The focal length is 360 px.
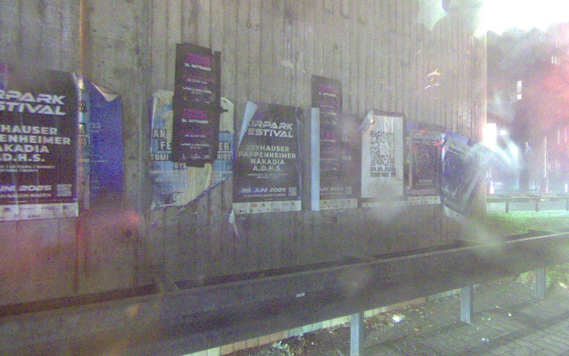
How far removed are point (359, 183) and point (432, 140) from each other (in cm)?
112

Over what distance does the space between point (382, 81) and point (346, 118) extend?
0.59m

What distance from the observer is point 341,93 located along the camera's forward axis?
10.5 feet

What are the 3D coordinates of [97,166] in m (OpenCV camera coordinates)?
(-1.19, -0.07, 2.38)

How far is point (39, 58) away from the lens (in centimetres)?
216

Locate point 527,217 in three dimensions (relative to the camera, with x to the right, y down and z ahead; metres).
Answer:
(6.98, 1.09, 9.79)

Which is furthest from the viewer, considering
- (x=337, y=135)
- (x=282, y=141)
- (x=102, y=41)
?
(x=337, y=135)

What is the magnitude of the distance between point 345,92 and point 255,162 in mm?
1086

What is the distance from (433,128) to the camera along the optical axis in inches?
146

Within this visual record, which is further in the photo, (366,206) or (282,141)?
(366,206)

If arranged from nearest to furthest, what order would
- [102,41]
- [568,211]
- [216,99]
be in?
[102,41]
[216,99]
[568,211]

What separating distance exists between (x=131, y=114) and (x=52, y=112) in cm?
42

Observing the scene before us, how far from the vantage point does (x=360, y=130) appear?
333 centimetres

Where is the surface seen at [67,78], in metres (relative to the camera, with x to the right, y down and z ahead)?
(-1.28, -0.57, 2.22)

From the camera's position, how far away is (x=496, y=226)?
326 inches

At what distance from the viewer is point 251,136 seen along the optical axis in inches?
111

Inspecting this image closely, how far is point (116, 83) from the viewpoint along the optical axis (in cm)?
239

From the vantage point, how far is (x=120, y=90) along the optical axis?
2.40 m

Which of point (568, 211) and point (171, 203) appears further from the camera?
point (568, 211)

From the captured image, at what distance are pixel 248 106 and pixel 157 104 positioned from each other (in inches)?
25.7

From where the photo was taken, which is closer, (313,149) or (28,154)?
(28,154)

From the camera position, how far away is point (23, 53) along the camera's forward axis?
2.12m

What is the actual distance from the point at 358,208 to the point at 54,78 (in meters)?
2.46
